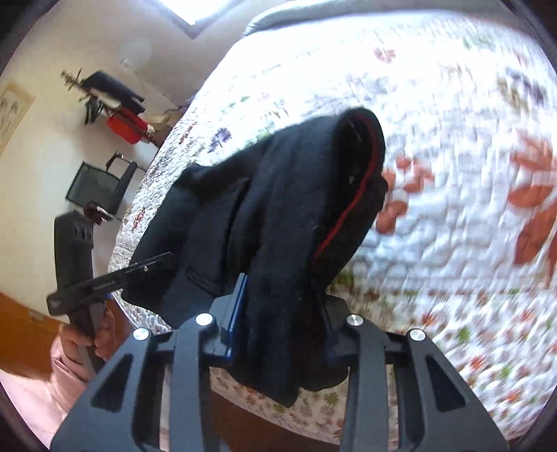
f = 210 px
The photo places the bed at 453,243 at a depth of 12.2 cm.
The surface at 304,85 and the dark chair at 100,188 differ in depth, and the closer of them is the surface at 304,85.
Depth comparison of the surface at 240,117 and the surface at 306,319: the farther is the surface at 240,117.
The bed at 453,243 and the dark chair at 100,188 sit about 223.6 cm from each other.
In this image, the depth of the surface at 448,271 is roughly 11.8 cm.
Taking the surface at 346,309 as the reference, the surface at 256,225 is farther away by 4.8 cm.
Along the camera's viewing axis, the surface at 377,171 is 10.3 cm out.
